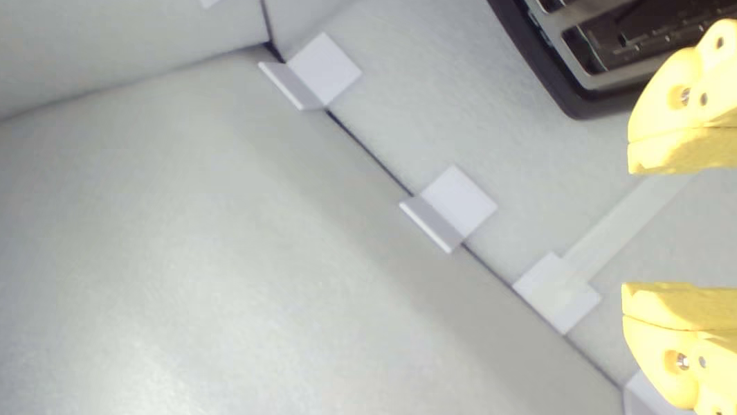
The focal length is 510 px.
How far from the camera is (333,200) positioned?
1.749 feet

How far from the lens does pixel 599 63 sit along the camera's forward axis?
20.02 inches

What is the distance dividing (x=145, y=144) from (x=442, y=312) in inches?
12.79

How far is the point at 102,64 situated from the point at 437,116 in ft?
1.223

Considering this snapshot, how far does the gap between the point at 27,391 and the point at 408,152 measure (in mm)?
451

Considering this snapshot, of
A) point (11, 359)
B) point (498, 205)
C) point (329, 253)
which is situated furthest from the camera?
point (498, 205)

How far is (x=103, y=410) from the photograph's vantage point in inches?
14.55

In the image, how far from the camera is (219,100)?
1.848 feet

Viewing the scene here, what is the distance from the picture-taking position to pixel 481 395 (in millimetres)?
442

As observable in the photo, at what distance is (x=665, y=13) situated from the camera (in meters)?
0.494

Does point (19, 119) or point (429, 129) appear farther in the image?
point (429, 129)

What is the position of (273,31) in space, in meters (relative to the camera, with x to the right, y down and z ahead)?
(-0.111, -0.206, 0.610)

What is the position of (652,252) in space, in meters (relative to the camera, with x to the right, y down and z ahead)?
(0.313, 0.050, 0.581)

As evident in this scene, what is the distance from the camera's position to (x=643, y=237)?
58.6cm

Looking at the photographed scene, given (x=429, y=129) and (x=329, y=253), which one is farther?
(x=429, y=129)

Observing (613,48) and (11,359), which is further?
(613,48)

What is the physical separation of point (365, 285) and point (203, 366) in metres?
0.154

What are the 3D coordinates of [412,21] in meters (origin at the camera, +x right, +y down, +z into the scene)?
(0.056, -0.240, 0.682)

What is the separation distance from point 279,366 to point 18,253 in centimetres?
23.2

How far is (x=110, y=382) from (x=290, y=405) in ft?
0.451

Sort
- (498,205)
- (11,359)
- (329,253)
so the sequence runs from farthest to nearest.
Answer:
(498,205) → (329,253) → (11,359)

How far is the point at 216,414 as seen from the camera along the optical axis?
1.262 ft

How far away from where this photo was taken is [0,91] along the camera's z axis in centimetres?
42.2
